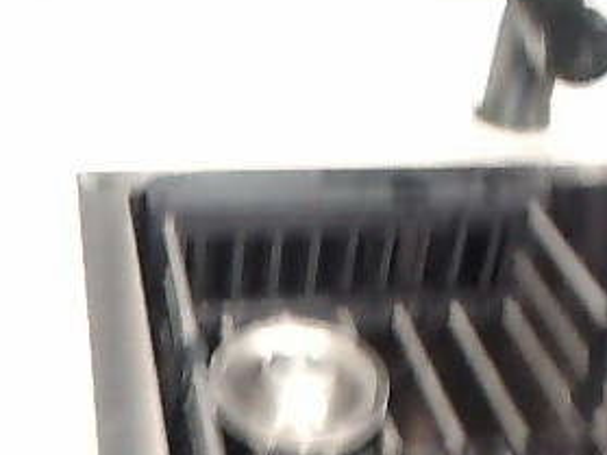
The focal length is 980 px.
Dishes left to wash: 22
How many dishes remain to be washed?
22 dishes
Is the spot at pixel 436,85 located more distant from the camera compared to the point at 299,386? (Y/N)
Y
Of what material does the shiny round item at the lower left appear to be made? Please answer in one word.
Metal
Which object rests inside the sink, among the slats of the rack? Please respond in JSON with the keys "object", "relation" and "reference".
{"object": "round shiny metallic object", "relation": "in", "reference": "sink"}
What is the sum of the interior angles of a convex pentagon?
The interior angles of a convex pentagon sum to 540 degrees.
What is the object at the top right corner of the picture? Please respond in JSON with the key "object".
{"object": "faucet"}
